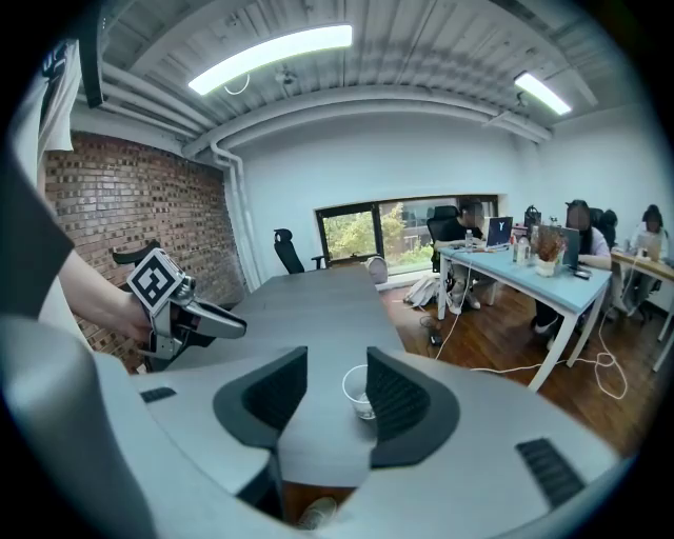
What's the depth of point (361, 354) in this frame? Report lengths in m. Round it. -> 0.4
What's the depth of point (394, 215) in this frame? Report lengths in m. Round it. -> 2.3
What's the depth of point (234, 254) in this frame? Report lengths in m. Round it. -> 2.2
